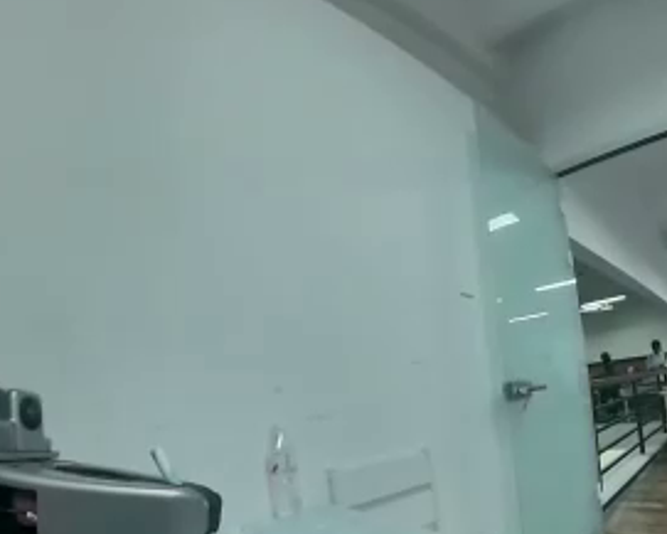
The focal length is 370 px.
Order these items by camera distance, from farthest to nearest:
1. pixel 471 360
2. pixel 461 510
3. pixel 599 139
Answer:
pixel 599 139
pixel 471 360
pixel 461 510

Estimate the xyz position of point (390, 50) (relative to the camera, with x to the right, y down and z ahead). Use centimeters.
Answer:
(17.8, -93.6, 159.3)

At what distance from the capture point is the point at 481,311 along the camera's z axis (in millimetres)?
1404

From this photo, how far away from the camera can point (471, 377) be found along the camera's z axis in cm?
126.8

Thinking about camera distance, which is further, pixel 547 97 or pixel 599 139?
pixel 547 97

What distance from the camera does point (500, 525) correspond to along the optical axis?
1.095 meters

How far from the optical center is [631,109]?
1.682 metres

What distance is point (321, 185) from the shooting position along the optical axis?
1205mm

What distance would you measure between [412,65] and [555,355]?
4.878ft

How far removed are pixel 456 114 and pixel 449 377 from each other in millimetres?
1244

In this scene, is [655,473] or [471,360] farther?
[655,473]

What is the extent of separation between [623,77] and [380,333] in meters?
2.155

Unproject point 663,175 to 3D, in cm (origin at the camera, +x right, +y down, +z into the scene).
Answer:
(195.8, -71.3, 175.6)

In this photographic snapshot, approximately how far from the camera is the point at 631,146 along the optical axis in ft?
5.445

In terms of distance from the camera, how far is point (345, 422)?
0.991m

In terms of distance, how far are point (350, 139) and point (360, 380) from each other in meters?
0.797

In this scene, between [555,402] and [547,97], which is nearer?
[555,402]

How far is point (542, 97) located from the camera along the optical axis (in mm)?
2244

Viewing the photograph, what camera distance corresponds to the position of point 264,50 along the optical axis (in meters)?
1.244

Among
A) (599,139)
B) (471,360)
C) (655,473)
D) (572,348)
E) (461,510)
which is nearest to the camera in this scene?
(461,510)

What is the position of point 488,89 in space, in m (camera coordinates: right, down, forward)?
(0.960, -1.275, 2.419)

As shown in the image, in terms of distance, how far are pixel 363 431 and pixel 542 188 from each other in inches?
65.40

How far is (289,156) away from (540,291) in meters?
1.211
